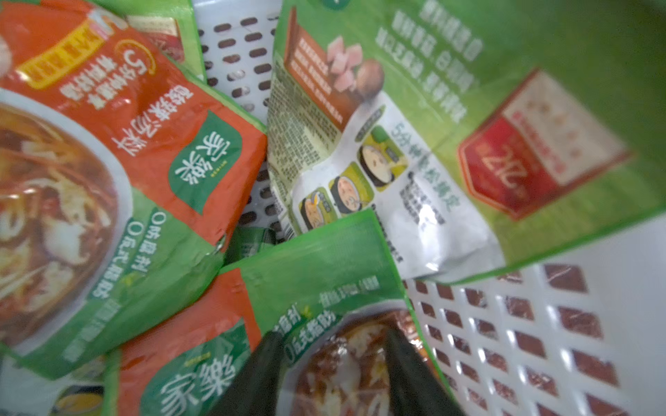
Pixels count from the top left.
Prompt: To center the packet at 130,156 on the gripper's axis, what sideways and vertical motion is required? Roughly is fine.
Response: left 0.09 m and up 0.06 m

Prompt: the move, not forward, that aims the claw at the white basket at 600,325? Roughly is fine.
Response: right 0.06 m and up 0.04 m

Prompt: How far to go forward till I'm level with the packet at 130,156? Roughly is fine.
Response: approximately 0.04 m

